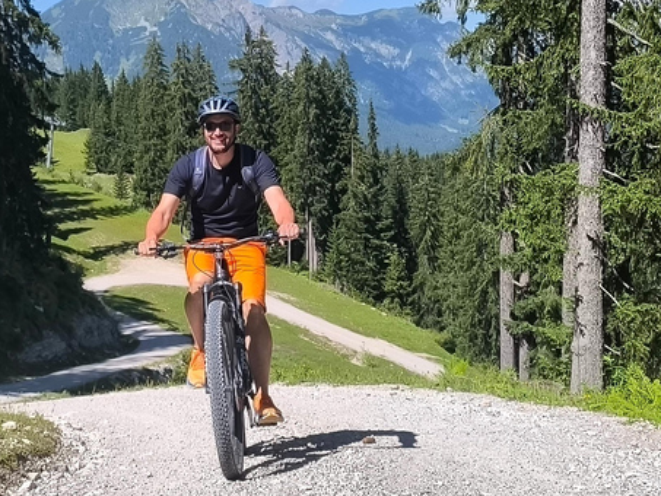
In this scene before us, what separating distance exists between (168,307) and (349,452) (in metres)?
39.0

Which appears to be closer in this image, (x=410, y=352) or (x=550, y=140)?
(x=550, y=140)

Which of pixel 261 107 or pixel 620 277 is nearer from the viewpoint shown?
pixel 620 277

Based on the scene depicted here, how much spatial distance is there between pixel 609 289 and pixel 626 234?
136 centimetres

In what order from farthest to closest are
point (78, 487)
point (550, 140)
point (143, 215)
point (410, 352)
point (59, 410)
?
point (143, 215) → point (410, 352) → point (550, 140) → point (59, 410) → point (78, 487)

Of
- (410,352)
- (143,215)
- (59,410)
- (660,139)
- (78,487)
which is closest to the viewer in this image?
(78,487)

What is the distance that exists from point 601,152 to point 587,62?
1.39 metres

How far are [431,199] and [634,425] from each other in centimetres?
7034

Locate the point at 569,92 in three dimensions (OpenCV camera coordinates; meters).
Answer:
(4.21, -2.73, 13.92)

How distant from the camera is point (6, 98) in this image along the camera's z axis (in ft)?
109

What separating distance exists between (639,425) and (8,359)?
2363cm

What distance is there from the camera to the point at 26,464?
658cm

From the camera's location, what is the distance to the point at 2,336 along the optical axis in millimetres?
27922

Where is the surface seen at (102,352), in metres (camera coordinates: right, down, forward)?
(-8.96, 4.11, 32.47)

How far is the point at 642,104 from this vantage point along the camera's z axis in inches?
456

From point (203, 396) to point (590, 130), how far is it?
6.77m

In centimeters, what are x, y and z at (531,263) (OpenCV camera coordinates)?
(373, 28, 1474)

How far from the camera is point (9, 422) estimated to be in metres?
7.69

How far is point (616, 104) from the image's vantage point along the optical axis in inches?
532

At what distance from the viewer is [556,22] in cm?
1341

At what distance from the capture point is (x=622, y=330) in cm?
1318

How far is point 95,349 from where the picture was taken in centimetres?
3242

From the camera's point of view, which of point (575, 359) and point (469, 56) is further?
point (469, 56)
